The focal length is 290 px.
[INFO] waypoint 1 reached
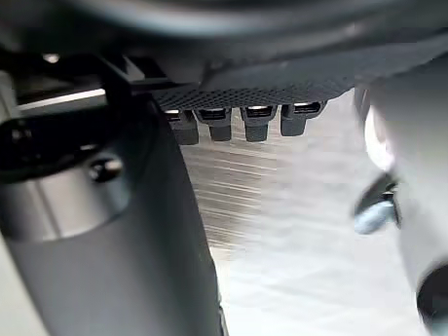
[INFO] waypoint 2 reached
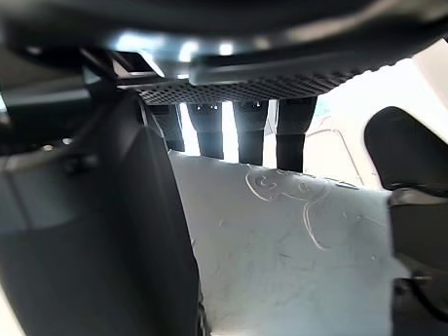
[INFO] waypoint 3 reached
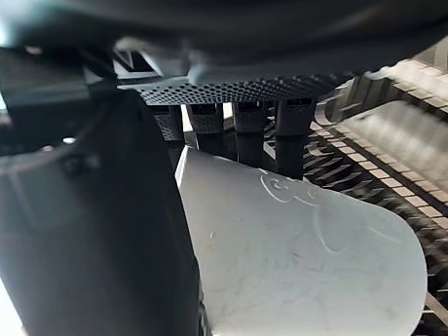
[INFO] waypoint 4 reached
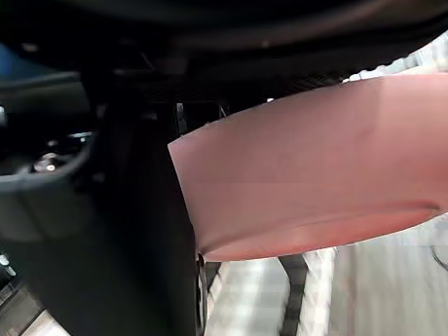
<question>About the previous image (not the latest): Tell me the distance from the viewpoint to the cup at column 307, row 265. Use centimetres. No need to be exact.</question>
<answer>~10 centimetres</answer>
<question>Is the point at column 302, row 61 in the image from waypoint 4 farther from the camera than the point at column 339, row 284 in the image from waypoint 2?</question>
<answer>No</answer>
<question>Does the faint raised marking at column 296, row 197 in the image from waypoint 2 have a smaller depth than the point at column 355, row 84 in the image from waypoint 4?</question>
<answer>No</answer>
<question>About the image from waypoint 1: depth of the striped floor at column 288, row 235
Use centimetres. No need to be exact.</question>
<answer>~70 centimetres</answer>
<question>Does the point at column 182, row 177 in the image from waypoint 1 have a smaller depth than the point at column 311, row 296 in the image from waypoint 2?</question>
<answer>Yes</answer>
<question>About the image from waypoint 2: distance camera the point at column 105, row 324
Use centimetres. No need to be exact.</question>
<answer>~5 centimetres</answer>
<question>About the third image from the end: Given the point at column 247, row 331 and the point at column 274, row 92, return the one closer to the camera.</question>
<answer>The point at column 274, row 92</answer>
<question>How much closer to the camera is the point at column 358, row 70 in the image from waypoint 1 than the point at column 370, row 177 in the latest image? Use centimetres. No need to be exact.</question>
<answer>2 centimetres</answer>
